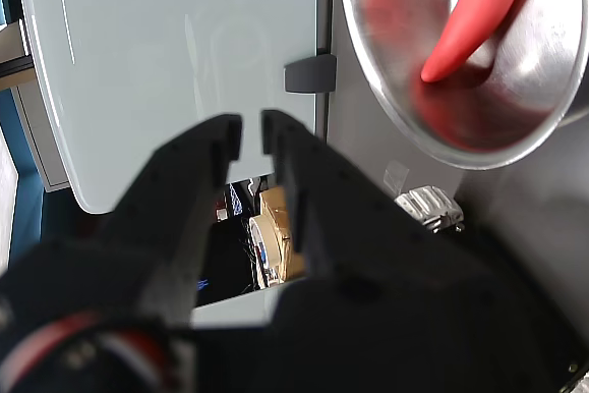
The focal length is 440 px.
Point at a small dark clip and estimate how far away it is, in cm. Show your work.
Location: (309, 72)
Endpoints: (310, 57), (310, 93)
Span in pixels = 93 - 57 = 36 px
Physical span ≈ 4.8 cm
Depth = focal length × physical span / span in pixels = 440 × 4.8 / 36 = 58.7 cm
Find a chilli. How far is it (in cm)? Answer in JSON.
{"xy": [474, 5], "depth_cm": 26.6}
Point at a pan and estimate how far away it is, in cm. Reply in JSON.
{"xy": [375, 61], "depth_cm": 31.6}
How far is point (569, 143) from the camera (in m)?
0.26
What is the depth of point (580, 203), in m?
0.26
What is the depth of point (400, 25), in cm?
32.3
